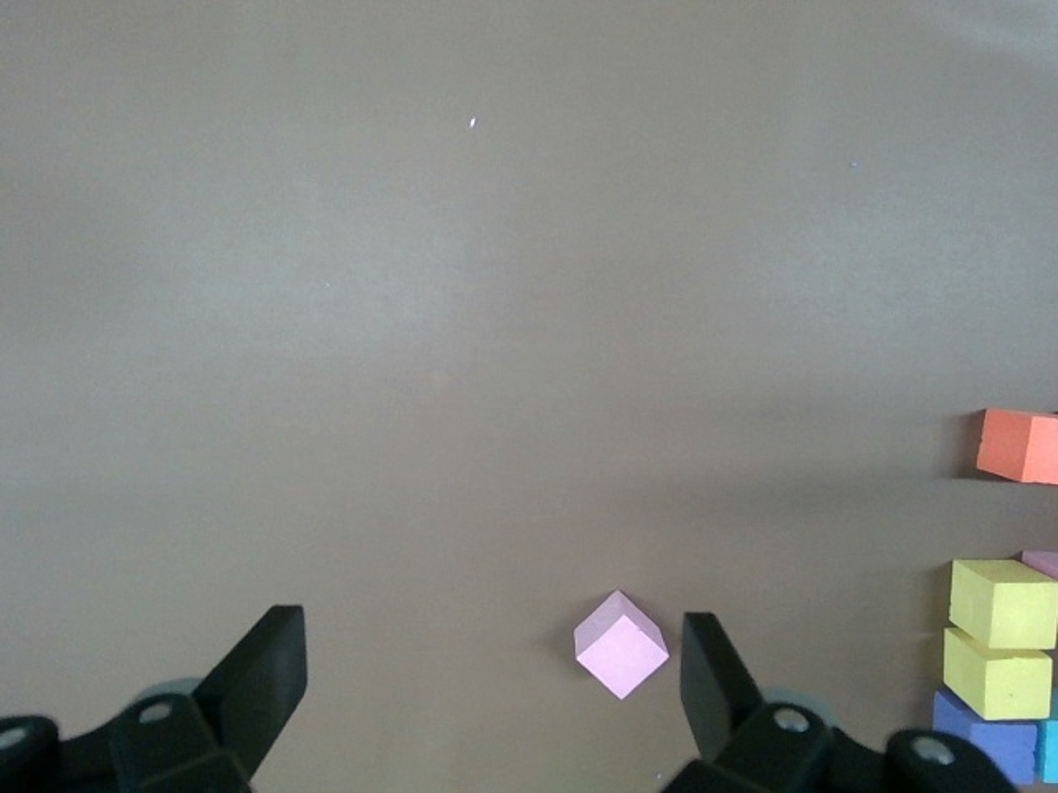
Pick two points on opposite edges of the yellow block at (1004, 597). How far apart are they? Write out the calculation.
Actual span ≈ 8.2 cm
Endpoints: (1004, 560), (1004, 648)
Span in the image = 648 − 560 = 88 px
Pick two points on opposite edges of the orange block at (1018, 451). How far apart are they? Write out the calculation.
Actual span ≈ 6.2 cm
Endpoints: (1016, 479), (1023, 412)
Span in the image = √((1023 − 1016)² + (479 − 412)²) = 67 px
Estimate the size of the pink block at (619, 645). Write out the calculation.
Actual span ≈ 7.7 cm
Endpoints: (590, 616), (648, 674)
Span in the image = √((648 − 590)² + (674 − 616)²) = 82 px
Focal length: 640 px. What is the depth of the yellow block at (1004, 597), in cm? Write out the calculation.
Depth = focal length × actual span ÷ span in the image = 640 × 8.2 ÷ 88 = 59.6 cm
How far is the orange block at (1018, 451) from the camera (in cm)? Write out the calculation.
Depth = focal length × actual span ÷ span in the image = 640 × 6.2 ÷ 67 = 59.2 cm
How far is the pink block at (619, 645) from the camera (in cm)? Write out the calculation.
Depth = focal length × actual span ÷ span in the image = 640 × 7.7 ÷ 82 = 60.1 cm
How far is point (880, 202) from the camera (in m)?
0.60
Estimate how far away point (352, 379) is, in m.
0.63
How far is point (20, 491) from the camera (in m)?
0.66
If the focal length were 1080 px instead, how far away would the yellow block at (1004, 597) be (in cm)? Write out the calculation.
Depth = focal length × actual span ÷ span in the image = 1080 × 8.2 ÷ 88 = 100.6 cm
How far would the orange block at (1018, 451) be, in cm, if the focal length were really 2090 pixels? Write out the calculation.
Depth = focal length × actual span ÷ span in the image = 2090 × 6.2 ÷ 67 = 193.4 cm
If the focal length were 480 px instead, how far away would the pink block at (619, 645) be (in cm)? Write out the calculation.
Depth = focal length × actual span ÷ span in the image = 480 × 7.7 ÷ 82 = 45.1 cm
